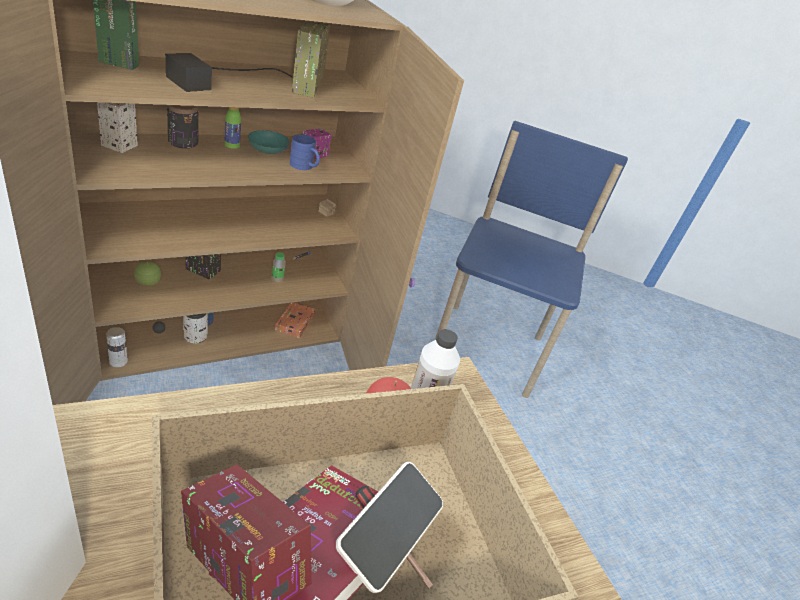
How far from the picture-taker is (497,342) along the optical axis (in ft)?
8.00

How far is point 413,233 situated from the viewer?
151.7cm

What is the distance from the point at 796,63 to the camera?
7.862 feet

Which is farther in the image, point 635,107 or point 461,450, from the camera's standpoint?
point 635,107

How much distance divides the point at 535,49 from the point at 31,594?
108.06 inches

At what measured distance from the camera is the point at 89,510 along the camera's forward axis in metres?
0.68

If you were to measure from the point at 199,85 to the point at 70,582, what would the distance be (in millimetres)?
1226

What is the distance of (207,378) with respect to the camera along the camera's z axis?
6.399 ft

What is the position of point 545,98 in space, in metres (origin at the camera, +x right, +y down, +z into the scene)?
(0.694, -0.961, 2.774)

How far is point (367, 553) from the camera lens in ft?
2.00

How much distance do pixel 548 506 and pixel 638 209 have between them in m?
2.42

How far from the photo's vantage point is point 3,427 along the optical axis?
1.411ft

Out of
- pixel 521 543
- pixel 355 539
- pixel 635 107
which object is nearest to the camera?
pixel 355 539

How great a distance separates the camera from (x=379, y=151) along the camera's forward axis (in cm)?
176.0

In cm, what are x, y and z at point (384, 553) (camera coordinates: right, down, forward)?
(-1.7, 27.1, 62.1)

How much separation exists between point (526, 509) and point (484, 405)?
297 mm

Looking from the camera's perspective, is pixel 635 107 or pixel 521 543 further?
pixel 635 107
